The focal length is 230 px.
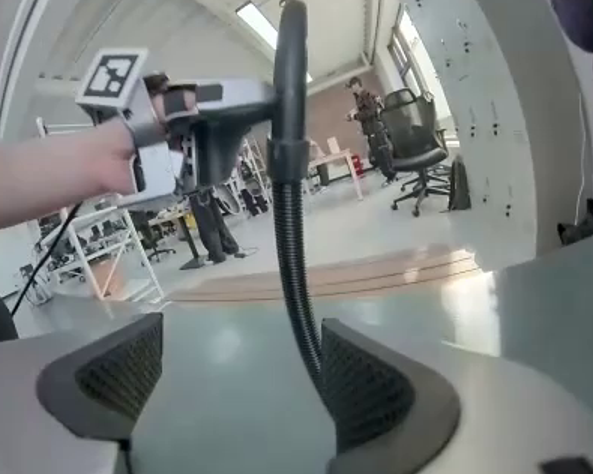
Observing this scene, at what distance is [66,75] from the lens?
1.294 m

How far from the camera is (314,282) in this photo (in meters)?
1.147

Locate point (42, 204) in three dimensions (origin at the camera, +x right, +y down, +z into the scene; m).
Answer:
(-0.252, -0.026, 0.138)

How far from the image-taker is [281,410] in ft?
1.437

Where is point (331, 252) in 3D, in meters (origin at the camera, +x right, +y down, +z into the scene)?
(0.295, 0.135, 1.985)

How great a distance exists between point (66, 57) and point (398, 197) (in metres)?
4.105

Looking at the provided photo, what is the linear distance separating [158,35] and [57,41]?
113.5 centimetres

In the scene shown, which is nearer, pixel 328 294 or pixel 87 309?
pixel 328 294

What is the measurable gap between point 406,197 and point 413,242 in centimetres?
86.4

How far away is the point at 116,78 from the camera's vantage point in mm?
130

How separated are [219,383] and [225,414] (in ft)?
0.354

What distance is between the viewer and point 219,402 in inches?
18.64

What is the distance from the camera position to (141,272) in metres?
2.981

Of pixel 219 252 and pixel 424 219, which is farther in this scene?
pixel 219 252

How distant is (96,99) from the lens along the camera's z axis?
0.128m

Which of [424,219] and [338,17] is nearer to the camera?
[424,219]

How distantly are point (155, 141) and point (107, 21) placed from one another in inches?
104.48

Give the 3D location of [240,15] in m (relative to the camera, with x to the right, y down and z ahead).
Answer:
(-0.437, -2.291, 1.680)

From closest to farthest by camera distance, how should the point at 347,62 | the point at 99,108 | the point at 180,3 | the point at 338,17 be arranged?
the point at 99,108, the point at 180,3, the point at 338,17, the point at 347,62

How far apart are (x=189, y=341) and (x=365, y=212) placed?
2.398 m

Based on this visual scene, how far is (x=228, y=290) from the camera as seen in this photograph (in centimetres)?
132.1

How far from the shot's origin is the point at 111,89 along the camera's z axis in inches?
5.14

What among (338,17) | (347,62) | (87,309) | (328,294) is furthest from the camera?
(347,62)
